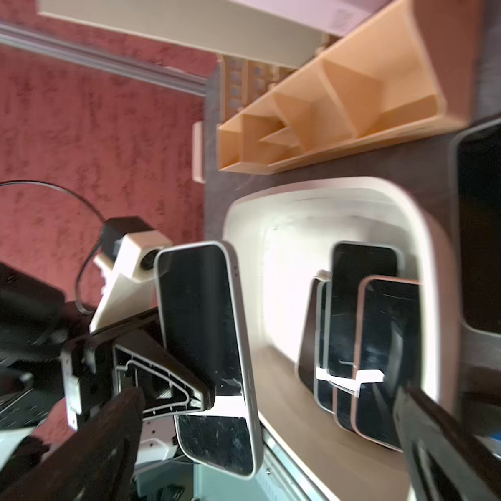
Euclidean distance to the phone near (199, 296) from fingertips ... 11.4 centimeters
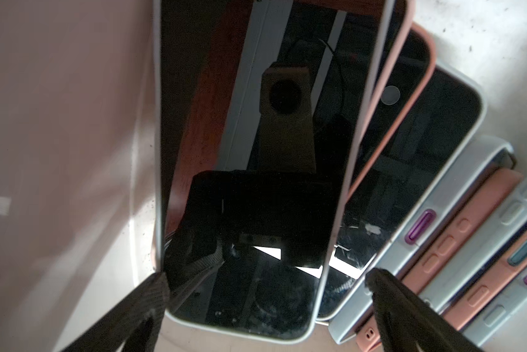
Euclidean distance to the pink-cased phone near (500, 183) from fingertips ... 12.7 centimeters
